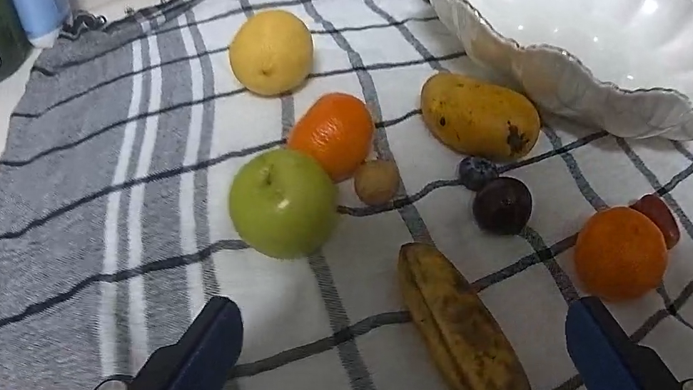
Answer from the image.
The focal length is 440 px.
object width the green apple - 2 inches
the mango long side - 3 inches
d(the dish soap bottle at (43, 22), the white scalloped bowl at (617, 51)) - 22 inches
